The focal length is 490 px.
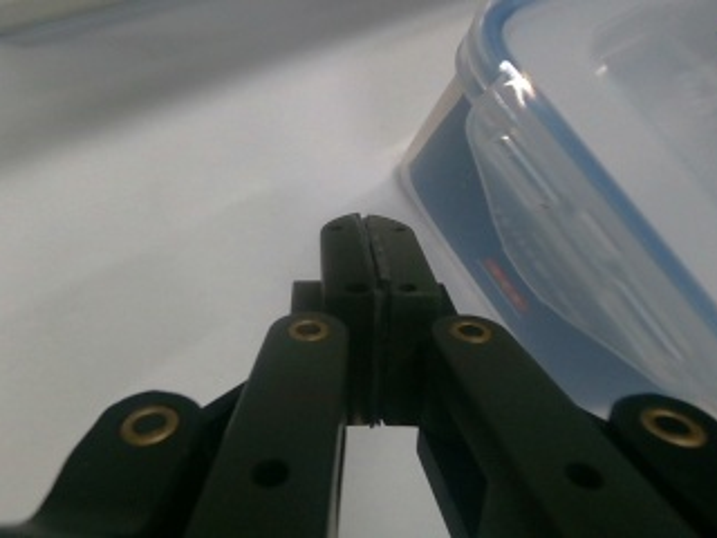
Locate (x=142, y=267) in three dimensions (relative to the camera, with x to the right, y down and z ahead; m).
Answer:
(-0.064, 0.000, 0.141)

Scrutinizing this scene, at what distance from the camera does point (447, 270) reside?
173mm

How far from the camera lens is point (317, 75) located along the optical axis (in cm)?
18.8

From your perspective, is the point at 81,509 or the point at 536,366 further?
the point at 536,366

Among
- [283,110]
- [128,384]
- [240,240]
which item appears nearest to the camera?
[128,384]

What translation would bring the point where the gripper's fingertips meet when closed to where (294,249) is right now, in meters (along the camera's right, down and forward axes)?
(-0.019, -0.002, 0.050)

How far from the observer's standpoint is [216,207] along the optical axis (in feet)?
0.51

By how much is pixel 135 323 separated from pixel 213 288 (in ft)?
0.08

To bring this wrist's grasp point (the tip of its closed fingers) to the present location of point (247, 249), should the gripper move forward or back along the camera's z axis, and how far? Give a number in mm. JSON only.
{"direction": "forward", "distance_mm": 45}

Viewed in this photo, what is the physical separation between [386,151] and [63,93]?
0.11 meters

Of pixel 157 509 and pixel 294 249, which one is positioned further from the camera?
pixel 294 249

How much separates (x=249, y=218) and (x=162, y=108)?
5.0 centimetres

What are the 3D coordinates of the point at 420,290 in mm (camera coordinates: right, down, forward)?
(11, 4, 88)

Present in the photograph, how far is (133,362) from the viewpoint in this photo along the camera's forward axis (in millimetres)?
131

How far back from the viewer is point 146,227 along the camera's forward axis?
146 mm

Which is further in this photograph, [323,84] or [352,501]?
[323,84]

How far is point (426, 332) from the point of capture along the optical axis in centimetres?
8.6

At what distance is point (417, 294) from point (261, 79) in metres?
0.13

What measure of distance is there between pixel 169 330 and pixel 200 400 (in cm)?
2.2

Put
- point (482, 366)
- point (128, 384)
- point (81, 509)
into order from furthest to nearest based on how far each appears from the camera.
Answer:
1. point (128, 384)
2. point (482, 366)
3. point (81, 509)

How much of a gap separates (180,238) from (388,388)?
0.297 feet

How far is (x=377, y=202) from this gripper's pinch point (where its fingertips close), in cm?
6.9

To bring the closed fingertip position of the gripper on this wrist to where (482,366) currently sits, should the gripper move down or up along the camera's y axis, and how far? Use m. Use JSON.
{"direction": "down", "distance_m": 0.019}

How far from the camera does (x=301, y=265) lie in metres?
0.16

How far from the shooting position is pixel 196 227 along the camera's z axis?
0.15 m

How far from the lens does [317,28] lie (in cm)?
19.7

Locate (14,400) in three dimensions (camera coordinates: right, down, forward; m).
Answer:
(-0.088, 0.034, 0.119)
